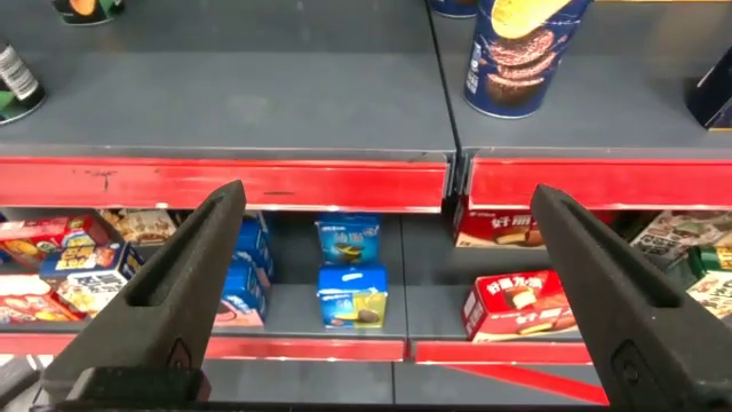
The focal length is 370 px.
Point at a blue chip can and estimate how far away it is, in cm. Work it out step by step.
Position in the image: (524, 28)
Opposite edges: (472, 46), (559, 61)
Span in the image = √((559 − 472)² + (61 − 46)²) = 88 px
Actual span ≈ 6.5 cm
Distance = focal length × actual span / span in the image = 370 × 6.5 / 88 = 27.3 cm
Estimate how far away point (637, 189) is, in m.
0.294
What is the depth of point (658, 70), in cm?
35.4
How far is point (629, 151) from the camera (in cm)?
28.6
